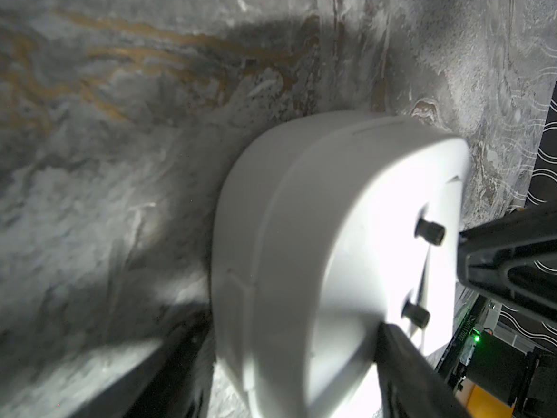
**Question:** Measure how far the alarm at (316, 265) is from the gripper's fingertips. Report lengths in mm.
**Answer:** 45

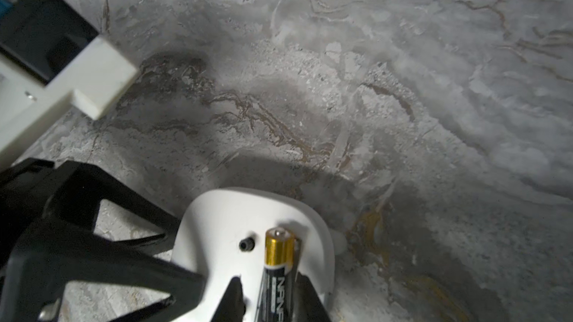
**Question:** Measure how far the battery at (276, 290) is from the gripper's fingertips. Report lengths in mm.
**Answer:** 12

